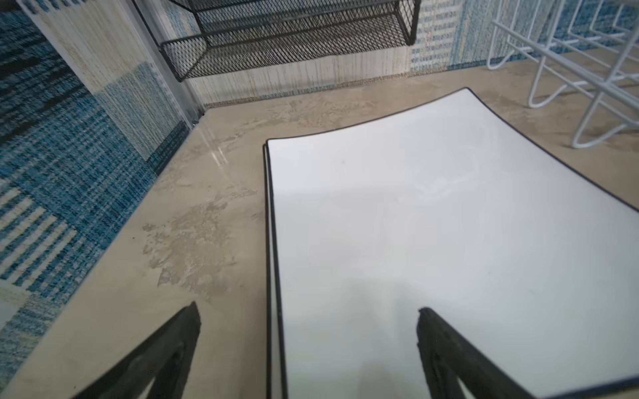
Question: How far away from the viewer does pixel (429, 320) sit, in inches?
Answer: 3.6 in

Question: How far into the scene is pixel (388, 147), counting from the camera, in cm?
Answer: 20.6 cm

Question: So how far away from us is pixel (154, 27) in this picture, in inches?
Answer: 15.1 in

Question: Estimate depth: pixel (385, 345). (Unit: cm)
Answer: 11.0 cm

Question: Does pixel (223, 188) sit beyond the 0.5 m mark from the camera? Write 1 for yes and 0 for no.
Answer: 0

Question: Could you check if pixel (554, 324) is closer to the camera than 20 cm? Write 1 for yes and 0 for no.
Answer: 1

